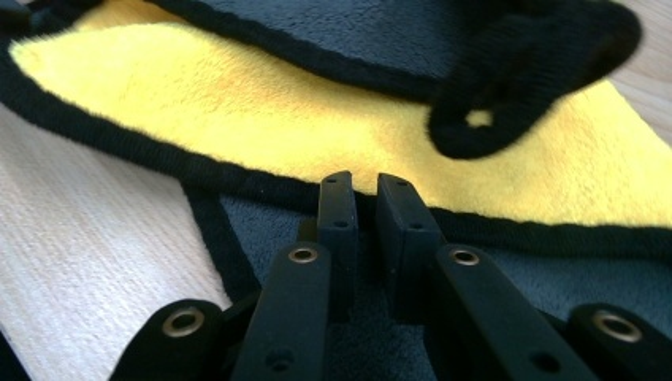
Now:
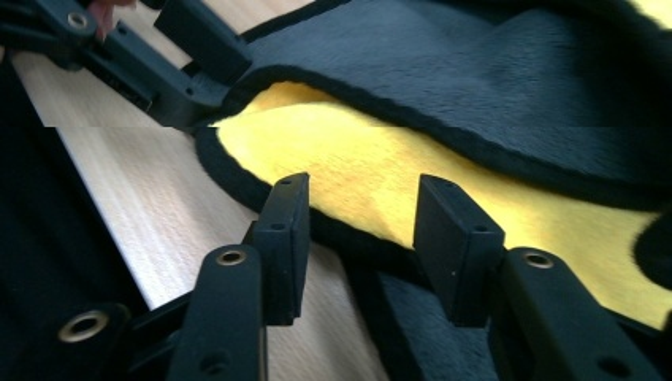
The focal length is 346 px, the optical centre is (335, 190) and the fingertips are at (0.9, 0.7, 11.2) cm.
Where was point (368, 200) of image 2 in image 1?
[203, 123]
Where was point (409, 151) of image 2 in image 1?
[246, 69]
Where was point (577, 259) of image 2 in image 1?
[427, 160]
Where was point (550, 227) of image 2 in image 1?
[403, 133]
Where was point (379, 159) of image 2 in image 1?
[211, 79]
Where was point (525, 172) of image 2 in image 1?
[371, 80]
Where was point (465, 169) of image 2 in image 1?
[312, 85]
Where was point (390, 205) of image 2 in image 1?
[231, 127]
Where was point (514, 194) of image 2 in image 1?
[369, 106]
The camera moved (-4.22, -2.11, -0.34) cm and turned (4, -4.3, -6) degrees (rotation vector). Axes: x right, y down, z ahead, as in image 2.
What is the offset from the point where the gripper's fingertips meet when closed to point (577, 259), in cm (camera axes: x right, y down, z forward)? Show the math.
Match in image 1: (427, 160)
Lens distortion: small
Without the rotation = (427, 160) rotated by (-4, 4.3, 6) degrees = (457, 195)
Disparity in x = 457 - 577 = -120 px
Pixels from centre = 457 - 335 = 122 px
Depth = (focal length × move right - pixels from centre × move ahead) / disparity = (346 × (-4.22) - 122 × (-0.34)) / (-120) = (-1460.12 - (-41.48)) / (-120) = -1418.64 / (-120) = 11.8 cm
Right of the camera ≈ 8.4 cm
Down from the camera ≈ 2.4 cm
From the fingertips = (right, down, depth) - fingertips = (8.4, 2.4, 11.8) - (0.9, 0.7, 11.2) = (7.5, 1.7, 0.6) cm
If I closed now, would that point be between the fingertips? no
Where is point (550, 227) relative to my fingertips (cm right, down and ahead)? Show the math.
Match in image 1: (403, 133)
Lens distortion: small
Without the rotation = (403, 133) rotated by (-4, 4.3, 6) degrees = (434, 166)
Disparity in x = 434 - 550 = -116 px
Pixels from centre = 434 - 335 = 99 px
Depth = (focal length × move right - pixels from centre × move ahead) / disparity = (346 × (-4.22) - 99 × (-0.34)) / (-116) = (-1460.12 - (-33.66)) / (-116) = -1426.46 / (-116) = 12.3 cm
Right of the camera = (x - centre x) × depth / focal length = (550 - 335) × 12.3 / 346 = 7.6 cm
Down from the camera = (y - centre y) × depth / focal length = (227 - 190) × 12.3 / 346 = 1.3 cm
From the fingertips = (right, down, depth) - fingertips = (7.6, 1.3, 12.3) - (0.9, 0.7, 11.2) = (6.7, 0.6, 1.1) cm
If I closed now, would that point be between the fingertips? no
